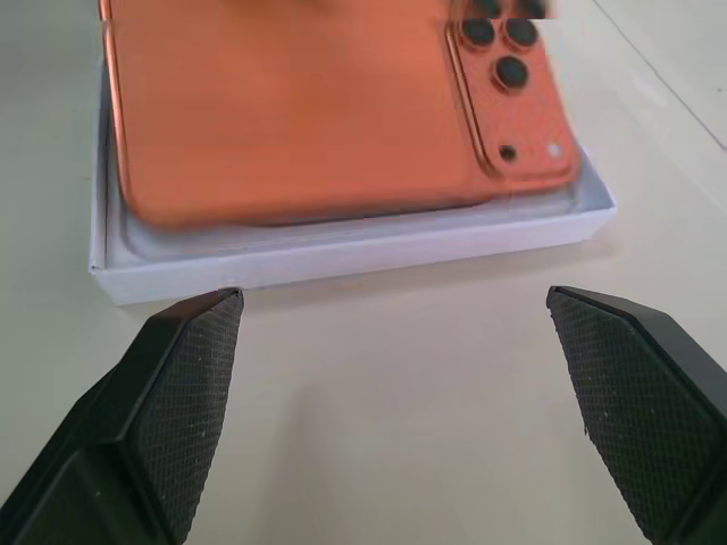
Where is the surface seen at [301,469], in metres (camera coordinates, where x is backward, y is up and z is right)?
(-0.120, -0.053, -0.015)

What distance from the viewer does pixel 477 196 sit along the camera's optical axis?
167 mm

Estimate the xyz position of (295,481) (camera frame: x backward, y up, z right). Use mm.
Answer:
(-118, -56, -16)

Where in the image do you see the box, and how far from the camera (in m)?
(340, 256), 0.152 m

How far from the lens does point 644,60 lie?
11.01 inches

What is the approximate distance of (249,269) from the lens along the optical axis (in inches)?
5.72

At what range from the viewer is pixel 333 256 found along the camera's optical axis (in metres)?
0.151

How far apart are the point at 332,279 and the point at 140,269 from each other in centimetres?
6.3

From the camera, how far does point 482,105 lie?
0.557 feet

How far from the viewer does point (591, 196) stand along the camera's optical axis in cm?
19.2

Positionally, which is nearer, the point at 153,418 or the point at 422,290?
the point at 153,418

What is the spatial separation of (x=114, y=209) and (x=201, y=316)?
0.096 m

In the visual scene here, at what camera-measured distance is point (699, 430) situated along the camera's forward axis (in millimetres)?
58

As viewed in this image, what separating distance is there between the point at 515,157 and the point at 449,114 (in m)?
0.030

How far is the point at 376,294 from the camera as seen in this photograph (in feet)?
0.531

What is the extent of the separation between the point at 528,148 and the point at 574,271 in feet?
0.179

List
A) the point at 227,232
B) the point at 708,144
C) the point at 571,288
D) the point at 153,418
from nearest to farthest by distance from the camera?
1. the point at 153,418
2. the point at 571,288
3. the point at 227,232
4. the point at 708,144

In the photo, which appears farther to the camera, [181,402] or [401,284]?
[401,284]
